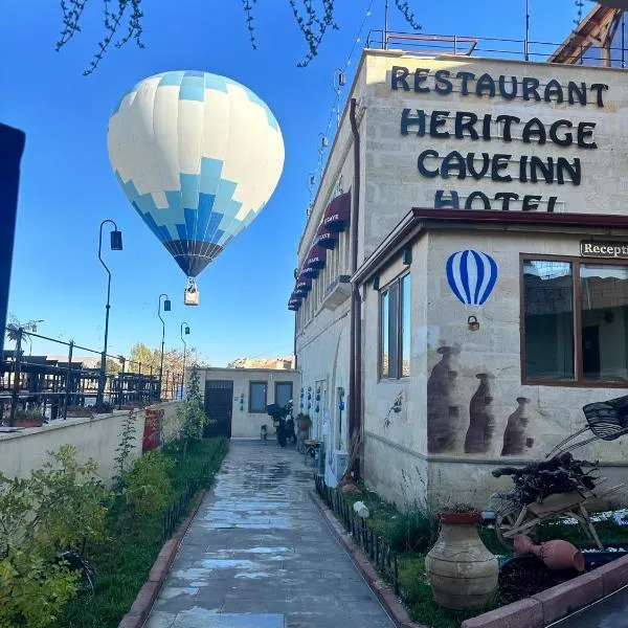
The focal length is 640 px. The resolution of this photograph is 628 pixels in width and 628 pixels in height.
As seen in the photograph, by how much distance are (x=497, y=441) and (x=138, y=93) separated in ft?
56.1

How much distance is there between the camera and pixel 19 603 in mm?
4406

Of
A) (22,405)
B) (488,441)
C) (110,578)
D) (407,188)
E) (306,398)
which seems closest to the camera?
(110,578)

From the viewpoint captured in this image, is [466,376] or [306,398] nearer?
[466,376]

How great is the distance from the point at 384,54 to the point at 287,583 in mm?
13294

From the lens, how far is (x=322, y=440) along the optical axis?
19.5 metres

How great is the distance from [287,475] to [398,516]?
8805 millimetres

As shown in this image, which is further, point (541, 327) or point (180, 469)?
point (180, 469)

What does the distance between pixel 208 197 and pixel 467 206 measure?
9458 mm

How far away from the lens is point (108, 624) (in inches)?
218

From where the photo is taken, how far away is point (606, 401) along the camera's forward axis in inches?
332

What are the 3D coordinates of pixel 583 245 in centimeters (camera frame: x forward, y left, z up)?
(911, -386, 98)

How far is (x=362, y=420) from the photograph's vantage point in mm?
14055

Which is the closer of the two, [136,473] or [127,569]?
[127,569]

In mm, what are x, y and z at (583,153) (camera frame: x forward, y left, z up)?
(16266, -6887, 4105)

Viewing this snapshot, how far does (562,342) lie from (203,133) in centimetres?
1489

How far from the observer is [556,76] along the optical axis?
16.7m

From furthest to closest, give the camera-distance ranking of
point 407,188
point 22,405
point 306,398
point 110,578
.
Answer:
point 306,398 → point 407,188 → point 22,405 → point 110,578

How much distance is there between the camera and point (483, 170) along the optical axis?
52.5 feet

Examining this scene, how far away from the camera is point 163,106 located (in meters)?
20.3

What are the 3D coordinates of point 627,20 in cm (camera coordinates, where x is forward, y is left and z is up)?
(2023, -996, 933)

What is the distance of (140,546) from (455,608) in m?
4.42

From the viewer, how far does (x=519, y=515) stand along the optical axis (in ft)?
24.1
